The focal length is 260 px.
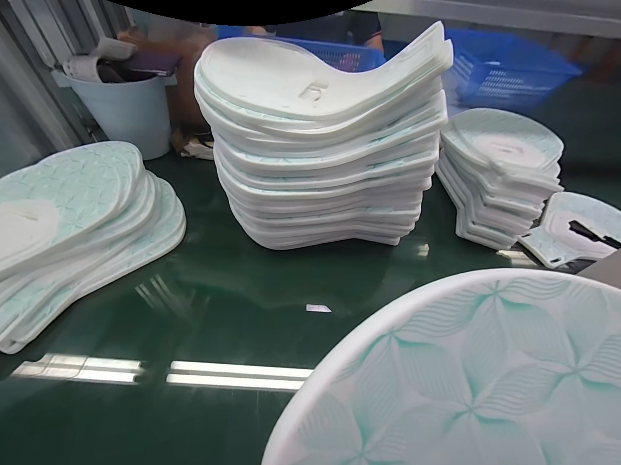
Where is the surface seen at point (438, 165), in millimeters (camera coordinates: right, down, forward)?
(258, -136, 530)

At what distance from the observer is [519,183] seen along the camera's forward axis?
340 mm

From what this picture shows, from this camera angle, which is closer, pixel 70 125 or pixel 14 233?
pixel 14 233

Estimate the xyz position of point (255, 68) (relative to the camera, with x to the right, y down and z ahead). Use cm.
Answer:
(-6.3, -18.9, 30.3)

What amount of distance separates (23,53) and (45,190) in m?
0.20

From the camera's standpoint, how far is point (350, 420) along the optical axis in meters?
0.08

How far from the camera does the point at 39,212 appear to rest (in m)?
0.32

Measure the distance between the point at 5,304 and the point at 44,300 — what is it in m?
0.03

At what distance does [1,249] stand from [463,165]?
631 millimetres

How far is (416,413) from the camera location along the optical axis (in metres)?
0.08

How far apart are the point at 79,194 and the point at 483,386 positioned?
0.44 metres

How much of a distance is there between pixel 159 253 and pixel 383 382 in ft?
1.24

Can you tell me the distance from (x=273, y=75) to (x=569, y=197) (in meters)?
0.60

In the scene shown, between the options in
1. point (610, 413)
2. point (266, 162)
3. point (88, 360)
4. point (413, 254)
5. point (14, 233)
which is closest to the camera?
point (610, 413)

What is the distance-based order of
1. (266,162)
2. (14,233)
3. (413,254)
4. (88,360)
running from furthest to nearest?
1. (88,360)
2. (413,254)
3. (14,233)
4. (266,162)

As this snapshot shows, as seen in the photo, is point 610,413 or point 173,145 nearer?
point 610,413

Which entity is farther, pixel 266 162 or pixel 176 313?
pixel 176 313

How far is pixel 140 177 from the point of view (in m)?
0.37

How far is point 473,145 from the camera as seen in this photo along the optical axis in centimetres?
44.1

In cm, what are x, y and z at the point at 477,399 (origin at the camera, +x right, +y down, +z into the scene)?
(5.3, 5.3, 8.3)

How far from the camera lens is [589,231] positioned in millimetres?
463

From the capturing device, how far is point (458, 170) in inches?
18.44

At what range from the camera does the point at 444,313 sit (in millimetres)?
81
